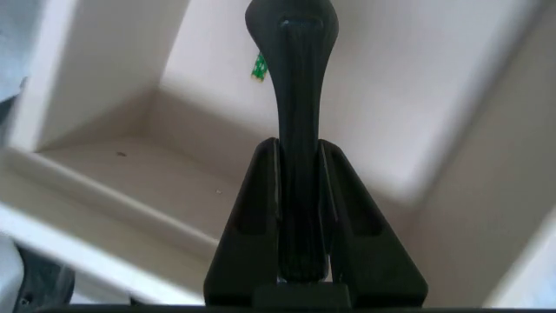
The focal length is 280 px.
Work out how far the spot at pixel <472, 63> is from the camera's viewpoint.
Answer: 0.305 meters
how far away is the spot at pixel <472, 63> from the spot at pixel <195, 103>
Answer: 0.306 meters
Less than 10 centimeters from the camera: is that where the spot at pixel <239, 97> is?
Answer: no
